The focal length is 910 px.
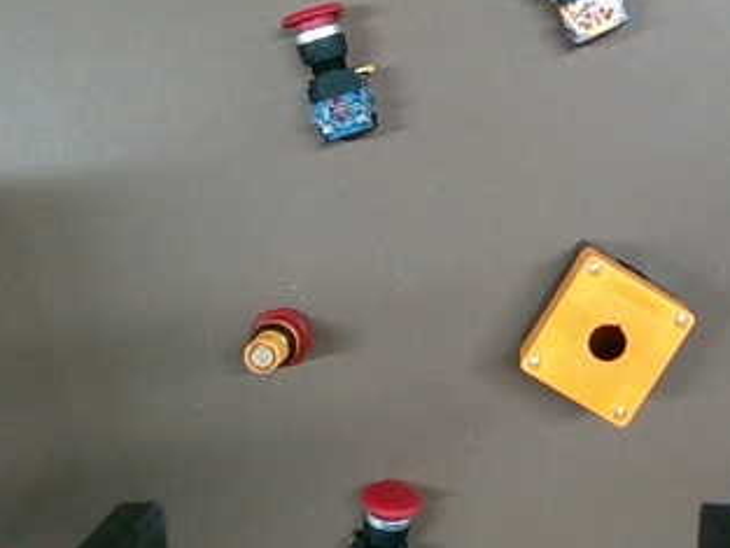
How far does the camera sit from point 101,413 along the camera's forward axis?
627 mm

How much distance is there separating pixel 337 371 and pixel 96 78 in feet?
0.774

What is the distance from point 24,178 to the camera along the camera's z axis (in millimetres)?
603

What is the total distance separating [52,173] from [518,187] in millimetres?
293

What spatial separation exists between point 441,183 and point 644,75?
5.55 inches

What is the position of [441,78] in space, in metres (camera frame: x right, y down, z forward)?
(0.047, -0.120, 0.548)

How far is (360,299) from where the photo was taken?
0.583 m

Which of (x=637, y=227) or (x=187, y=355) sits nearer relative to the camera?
(x=637, y=227)

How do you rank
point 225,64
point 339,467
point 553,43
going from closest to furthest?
point 553,43, point 225,64, point 339,467

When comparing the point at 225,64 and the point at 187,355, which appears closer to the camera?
the point at 225,64

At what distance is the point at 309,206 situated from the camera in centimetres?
57.7

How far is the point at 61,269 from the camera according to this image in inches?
24.07

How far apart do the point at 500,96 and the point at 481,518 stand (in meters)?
0.275

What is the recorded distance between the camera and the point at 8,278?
2.029ft

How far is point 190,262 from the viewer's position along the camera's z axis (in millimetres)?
597

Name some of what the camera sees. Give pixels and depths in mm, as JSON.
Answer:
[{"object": "red-capped button", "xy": [378, 544], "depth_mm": 588}]

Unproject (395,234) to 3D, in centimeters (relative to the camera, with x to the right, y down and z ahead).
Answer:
(2.0, -2.5, 57.1)

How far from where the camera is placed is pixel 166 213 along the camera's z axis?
0.593 metres
